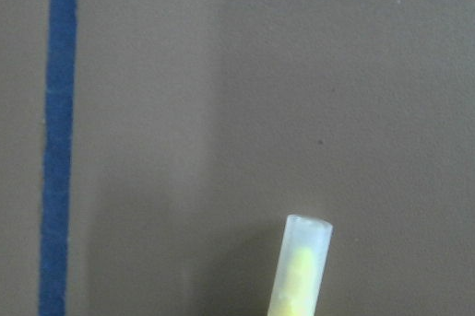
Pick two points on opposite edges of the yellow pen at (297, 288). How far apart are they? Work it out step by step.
Real span ≈ 1.6 cm
Endpoints: (273, 284), (318, 293)
Span in pixels = √((318 - 273)² + (293 - 284)²) = 46 px
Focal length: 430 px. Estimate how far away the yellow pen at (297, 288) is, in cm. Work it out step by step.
Depth = focal length · real span / span in pixels = 430 · 1.6 / 46 = 15.0 cm
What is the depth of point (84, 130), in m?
0.153
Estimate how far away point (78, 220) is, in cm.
15.4
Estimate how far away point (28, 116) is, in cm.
15.2
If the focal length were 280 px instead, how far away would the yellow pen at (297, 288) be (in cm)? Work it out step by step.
Depth = focal length · real span / span in pixels = 280 · 1.6 / 46 = 9.7 cm
